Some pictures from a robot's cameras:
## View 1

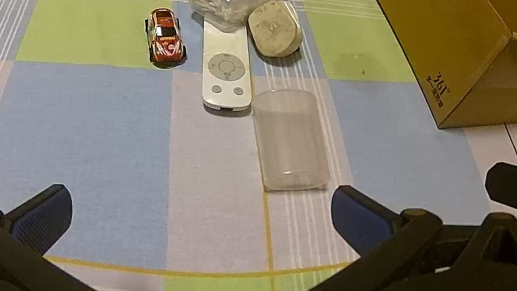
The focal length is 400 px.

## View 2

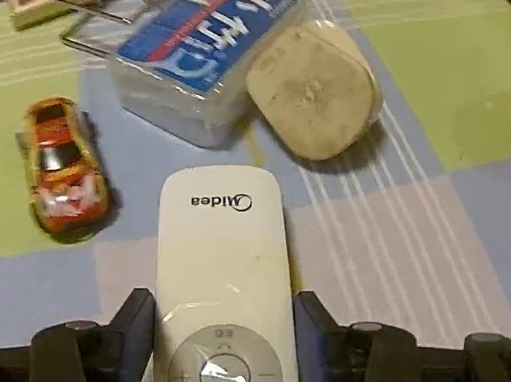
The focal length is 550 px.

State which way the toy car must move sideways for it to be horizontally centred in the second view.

right

